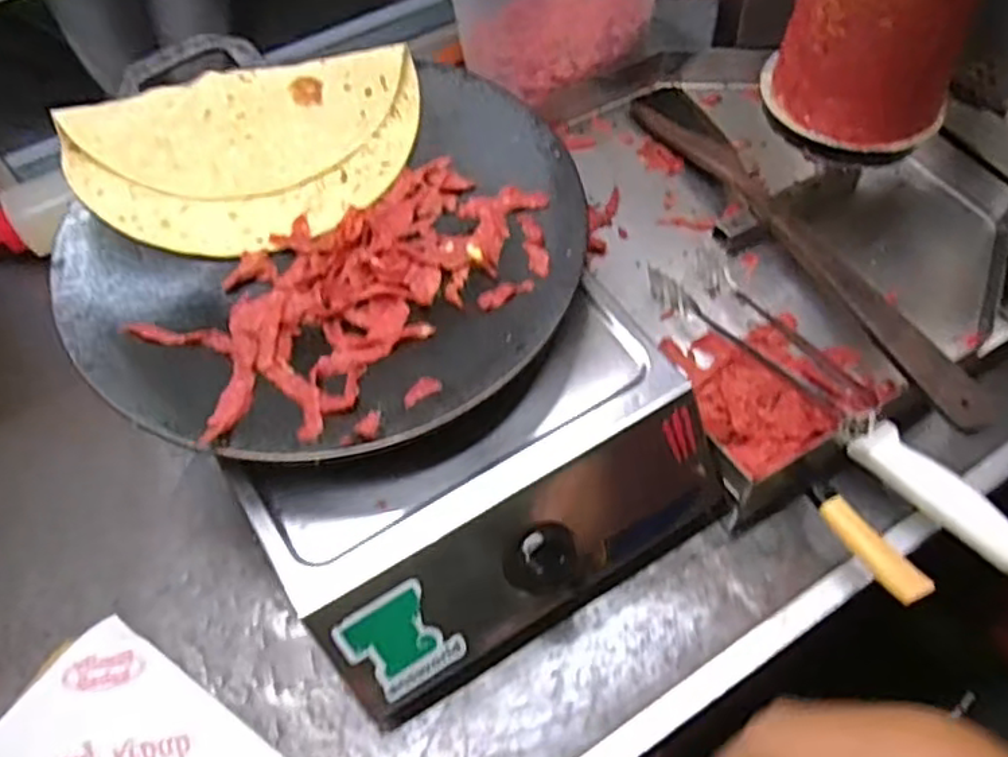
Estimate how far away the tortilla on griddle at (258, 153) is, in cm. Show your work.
Edges: (65, 183), (420, 99)
Real span ≈ 25.0 cm
Apparent span = √((420 - 65)² + (183 - 99)²) = 365 px
Focal length ≈ 800 px
Distance from the camera = focal length × real span / apparent span = 800 × 25.0 / 365 = 54.8 cm
